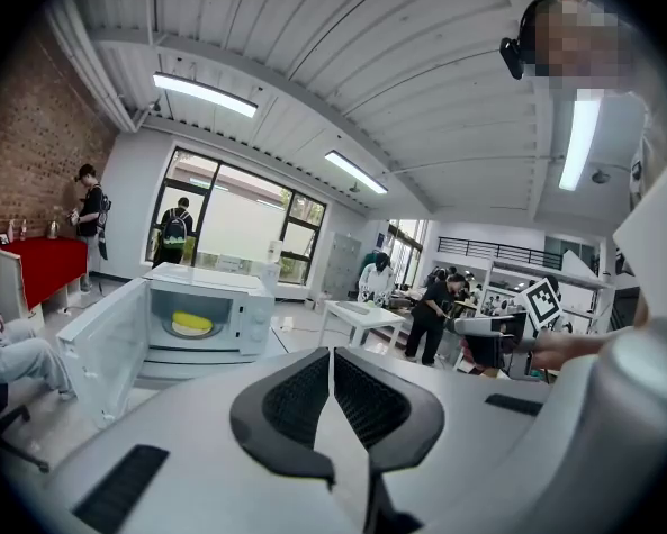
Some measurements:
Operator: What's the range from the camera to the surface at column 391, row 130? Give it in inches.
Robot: Roughly 65.8in.
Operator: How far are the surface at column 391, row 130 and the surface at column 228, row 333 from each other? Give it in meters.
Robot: Close to 2.457m.
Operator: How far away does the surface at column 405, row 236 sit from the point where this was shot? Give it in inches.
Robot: Depth: 211.8in.
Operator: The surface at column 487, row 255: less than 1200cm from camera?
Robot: yep
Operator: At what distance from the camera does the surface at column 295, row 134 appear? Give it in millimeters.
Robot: Around 2144mm.
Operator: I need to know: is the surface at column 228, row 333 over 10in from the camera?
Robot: yep
